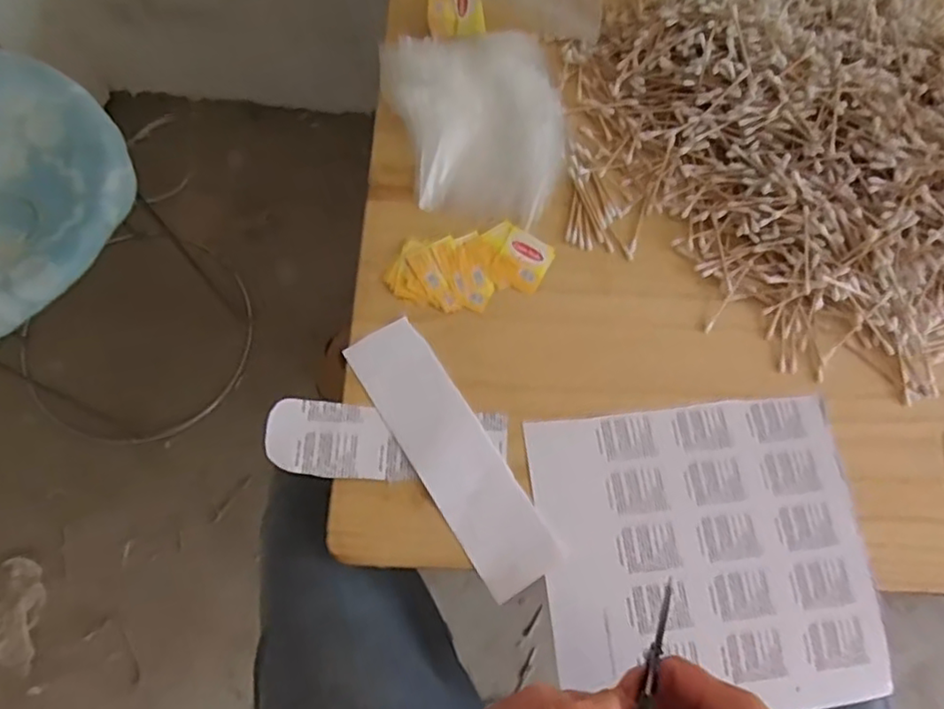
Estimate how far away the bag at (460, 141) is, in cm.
55.1
